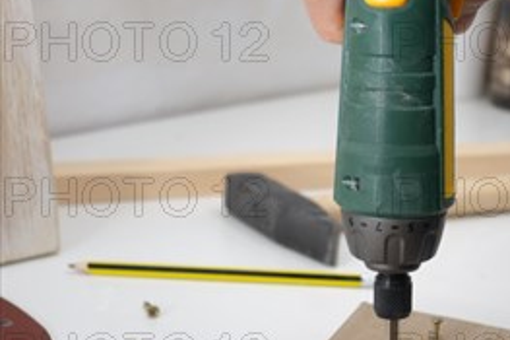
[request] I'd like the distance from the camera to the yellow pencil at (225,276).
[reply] About 995 millimeters.
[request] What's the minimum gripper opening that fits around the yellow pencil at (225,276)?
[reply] About 7 millimeters.
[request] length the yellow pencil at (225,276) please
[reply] About 169 millimeters.
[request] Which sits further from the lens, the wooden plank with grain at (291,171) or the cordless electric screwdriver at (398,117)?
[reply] The wooden plank with grain.
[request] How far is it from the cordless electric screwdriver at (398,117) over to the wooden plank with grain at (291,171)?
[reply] About 326 millimeters.
